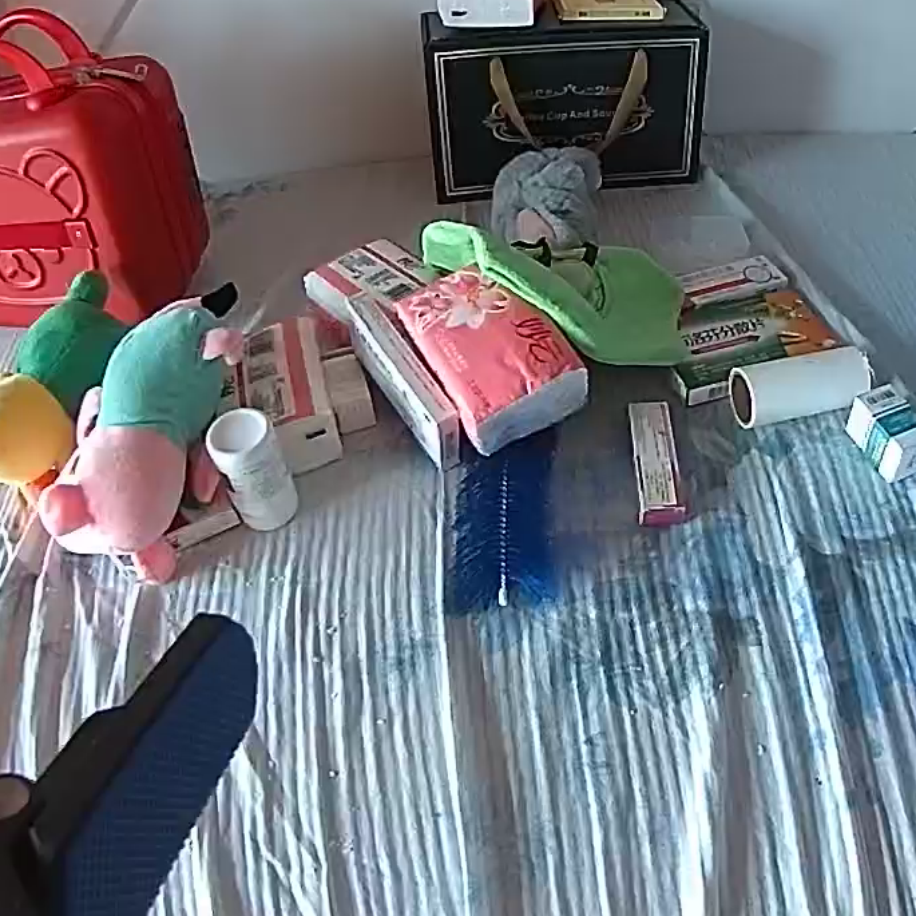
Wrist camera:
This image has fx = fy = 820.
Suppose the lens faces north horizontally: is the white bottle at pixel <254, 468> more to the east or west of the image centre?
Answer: west
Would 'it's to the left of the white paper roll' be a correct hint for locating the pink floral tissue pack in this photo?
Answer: yes
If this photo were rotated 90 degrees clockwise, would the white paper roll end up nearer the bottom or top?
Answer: bottom
